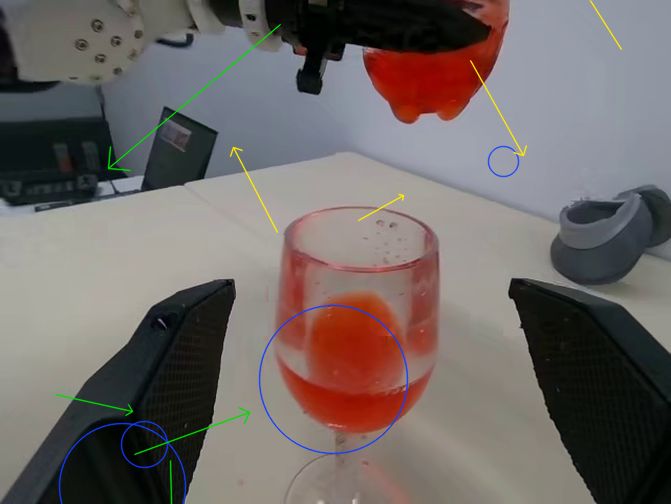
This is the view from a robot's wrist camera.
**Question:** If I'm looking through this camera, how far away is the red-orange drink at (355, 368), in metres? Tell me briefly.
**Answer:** Roughly 0.154 metres.

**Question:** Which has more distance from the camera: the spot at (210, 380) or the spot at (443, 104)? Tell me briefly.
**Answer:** the spot at (443, 104)

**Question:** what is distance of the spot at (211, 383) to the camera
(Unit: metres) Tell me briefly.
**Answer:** Close to 0.086 metres.

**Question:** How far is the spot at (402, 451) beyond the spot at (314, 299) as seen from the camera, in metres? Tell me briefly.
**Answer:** 0.121 metres behind.

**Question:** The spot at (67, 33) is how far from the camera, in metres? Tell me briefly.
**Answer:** 0.211 metres or so.

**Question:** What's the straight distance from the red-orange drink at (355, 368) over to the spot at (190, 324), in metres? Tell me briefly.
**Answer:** It comes to 0.090 metres.

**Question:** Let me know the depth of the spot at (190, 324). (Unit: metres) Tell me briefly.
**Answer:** Estimated at 0.076 metres.

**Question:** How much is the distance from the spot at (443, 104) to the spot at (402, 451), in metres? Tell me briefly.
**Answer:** Best guess: 0.222 metres.

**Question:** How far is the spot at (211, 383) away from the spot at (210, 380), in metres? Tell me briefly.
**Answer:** About 0.001 metres apart.

